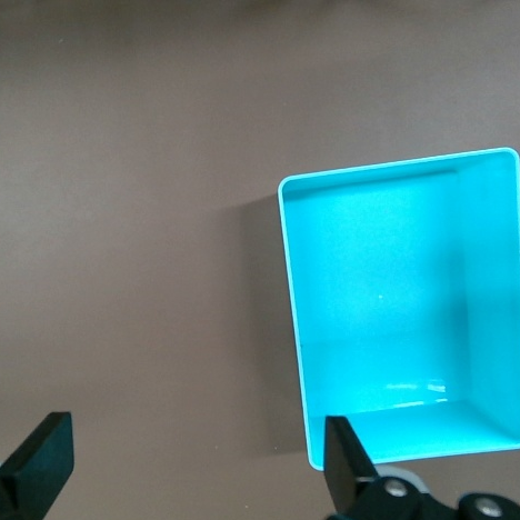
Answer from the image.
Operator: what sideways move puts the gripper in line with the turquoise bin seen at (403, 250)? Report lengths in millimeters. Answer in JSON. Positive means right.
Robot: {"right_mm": 233}
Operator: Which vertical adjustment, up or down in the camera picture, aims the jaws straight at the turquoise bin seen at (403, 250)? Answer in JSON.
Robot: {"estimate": "up"}
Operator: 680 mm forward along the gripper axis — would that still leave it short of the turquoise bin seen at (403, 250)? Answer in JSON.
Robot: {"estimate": false}
